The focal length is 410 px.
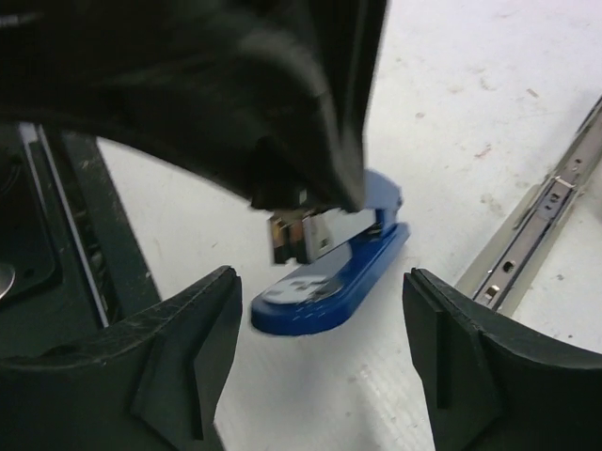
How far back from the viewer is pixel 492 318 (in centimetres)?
9.1

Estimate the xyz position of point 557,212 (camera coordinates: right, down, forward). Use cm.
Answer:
(16.3, -0.8, 24.7)

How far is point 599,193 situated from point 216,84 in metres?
0.320

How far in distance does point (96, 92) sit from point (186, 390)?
6.9 centimetres

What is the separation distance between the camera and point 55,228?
0.943ft

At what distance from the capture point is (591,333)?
22.9 cm

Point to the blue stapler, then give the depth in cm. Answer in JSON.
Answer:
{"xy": [340, 274], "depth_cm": 16.0}

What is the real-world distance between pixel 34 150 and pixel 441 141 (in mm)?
319

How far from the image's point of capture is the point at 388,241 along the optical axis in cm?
19.6

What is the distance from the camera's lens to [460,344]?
8.5cm

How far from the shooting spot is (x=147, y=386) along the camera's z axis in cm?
7.4

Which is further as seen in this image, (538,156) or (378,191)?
(538,156)

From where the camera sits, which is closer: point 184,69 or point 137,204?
point 184,69

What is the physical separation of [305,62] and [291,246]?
80 millimetres

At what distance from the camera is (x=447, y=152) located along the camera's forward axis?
1.024 feet

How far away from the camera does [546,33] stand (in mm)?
398

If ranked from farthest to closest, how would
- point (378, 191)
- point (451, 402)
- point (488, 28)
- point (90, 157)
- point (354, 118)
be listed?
point (488, 28)
point (90, 157)
point (378, 191)
point (354, 118)
point (451, 402)

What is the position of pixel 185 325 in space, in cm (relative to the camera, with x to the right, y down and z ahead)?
(-2.6, 2.2, 9.3)
